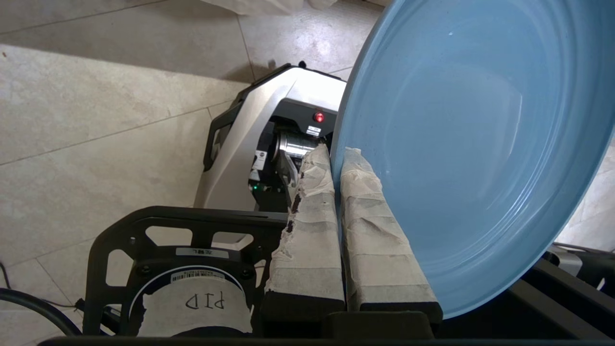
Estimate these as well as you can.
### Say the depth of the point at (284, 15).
I'd estimate 39.5 inches.

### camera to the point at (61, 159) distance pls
Roughly 38.1 inches.

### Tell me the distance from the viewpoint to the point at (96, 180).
It's 40.3 inches away.

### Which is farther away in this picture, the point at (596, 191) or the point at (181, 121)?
It's the point at (596, 191).

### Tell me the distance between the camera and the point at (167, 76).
It's roughly 38.2 inches from the lens.

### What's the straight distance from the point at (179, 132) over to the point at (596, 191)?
Roughly 93.8 inches in a straight line.

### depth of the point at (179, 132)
It's about 41.1 inches away.

